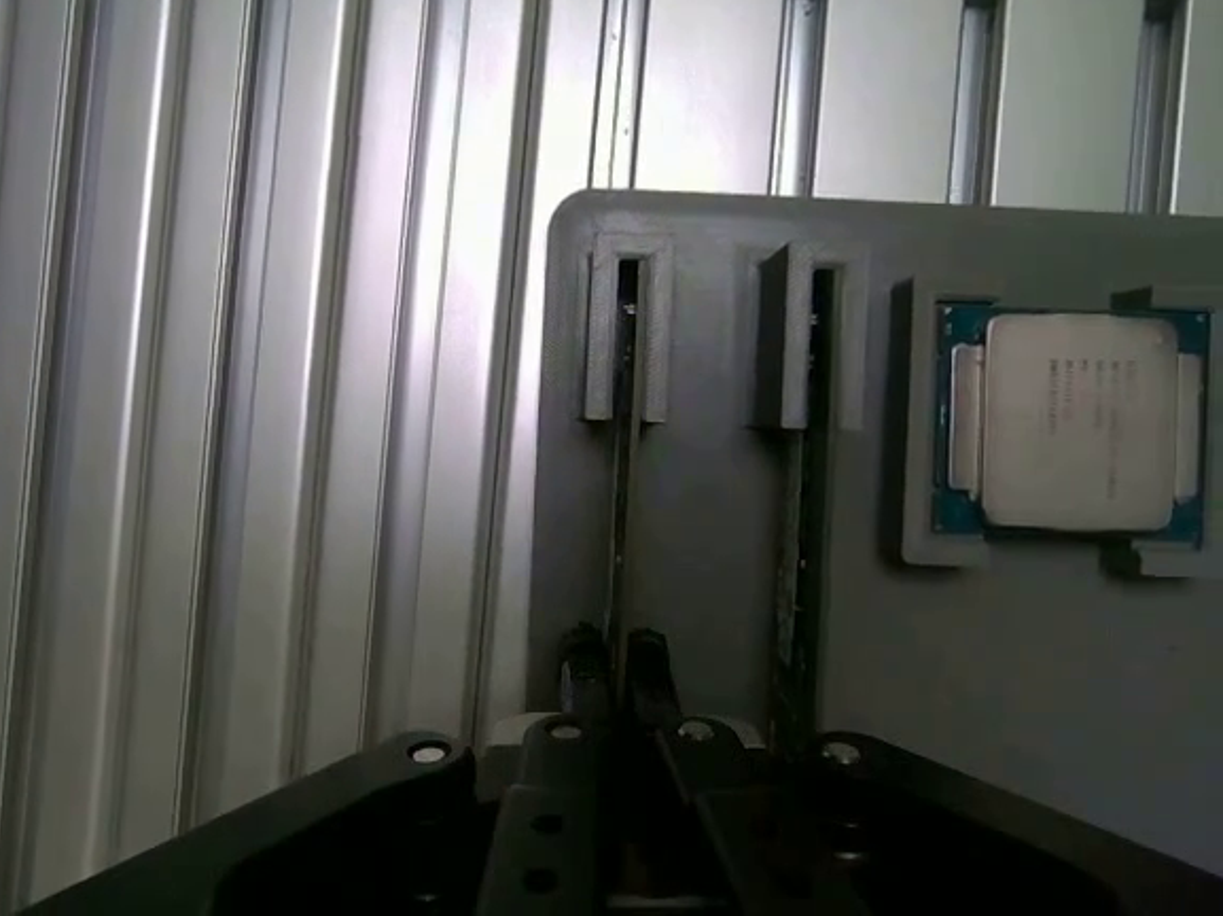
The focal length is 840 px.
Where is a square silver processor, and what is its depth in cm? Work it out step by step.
Pixel: (1079, 386)
Opposite edges: (1076, 531), (1083, 315)
Size in pixels = √((1083 - 1076)² + (531 - 315)²) = 216 px
Real size ≈ 4.2 cm
Depth = focal length × real size / size in pixels = 840 × 4.2 / 216 = 16.3 cm
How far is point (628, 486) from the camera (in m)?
0.17
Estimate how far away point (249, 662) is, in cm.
18.5
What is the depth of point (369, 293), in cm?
18.6
